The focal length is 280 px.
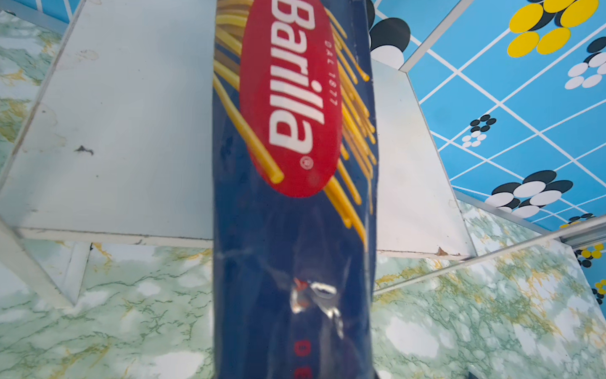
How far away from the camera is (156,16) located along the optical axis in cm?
18.0

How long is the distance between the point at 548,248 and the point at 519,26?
508 mm

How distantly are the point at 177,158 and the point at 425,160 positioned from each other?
208 millimetres

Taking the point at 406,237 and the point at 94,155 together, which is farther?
the point at 406,237

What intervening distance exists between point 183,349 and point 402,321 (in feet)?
0.87

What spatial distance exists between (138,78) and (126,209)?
0.07m

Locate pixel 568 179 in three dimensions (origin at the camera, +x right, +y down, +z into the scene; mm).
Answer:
(526, -18, 576)

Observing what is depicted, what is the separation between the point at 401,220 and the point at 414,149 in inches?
3.15

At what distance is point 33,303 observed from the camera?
21.4 cm

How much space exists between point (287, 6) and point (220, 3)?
0.02 m

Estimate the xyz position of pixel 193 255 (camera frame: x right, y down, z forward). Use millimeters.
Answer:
(-111, 62, 285)

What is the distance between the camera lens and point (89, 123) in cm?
13.1

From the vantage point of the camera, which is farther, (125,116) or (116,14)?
(116,14)

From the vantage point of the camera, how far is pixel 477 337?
42.2 cm

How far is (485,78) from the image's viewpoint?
404 mm

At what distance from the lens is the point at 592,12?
0.33m

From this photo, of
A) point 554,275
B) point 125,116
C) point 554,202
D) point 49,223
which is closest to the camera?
point 49,223

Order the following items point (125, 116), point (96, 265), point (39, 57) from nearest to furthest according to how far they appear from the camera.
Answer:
1. point (125, 116)
2. point (96, 265)
3. point (39, 57)

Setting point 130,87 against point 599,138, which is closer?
point 130,87

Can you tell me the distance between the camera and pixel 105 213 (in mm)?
119

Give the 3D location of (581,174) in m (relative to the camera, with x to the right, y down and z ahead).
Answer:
(0.541, -0.026, 0.565)

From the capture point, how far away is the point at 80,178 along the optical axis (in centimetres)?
12.0

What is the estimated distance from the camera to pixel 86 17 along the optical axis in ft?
0.51
